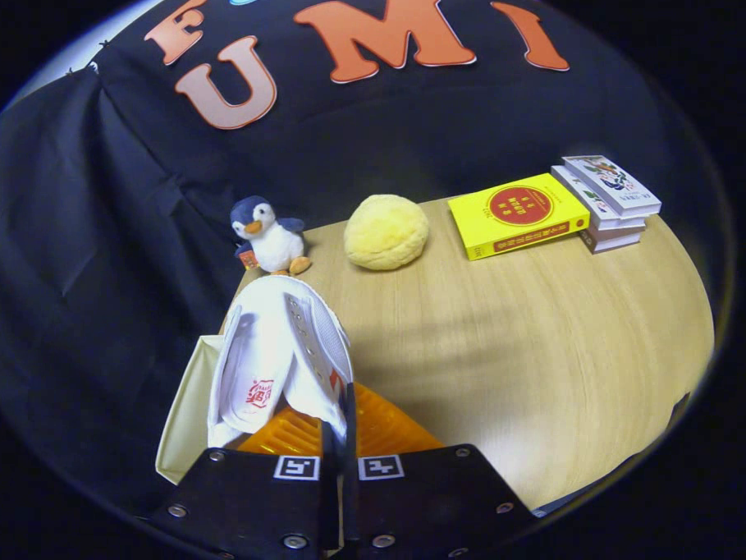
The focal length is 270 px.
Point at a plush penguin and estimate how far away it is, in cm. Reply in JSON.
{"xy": [271, 236], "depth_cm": 55.4}
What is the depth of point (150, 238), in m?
0.738
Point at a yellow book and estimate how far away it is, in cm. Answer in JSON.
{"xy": [517, 213], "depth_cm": 40.9}
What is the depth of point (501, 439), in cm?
22.1
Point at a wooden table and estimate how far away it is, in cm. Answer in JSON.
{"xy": [542, 346], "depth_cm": 28.5}
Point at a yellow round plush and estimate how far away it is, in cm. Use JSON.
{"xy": [386, 231], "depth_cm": 44.0}
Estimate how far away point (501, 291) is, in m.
0.379
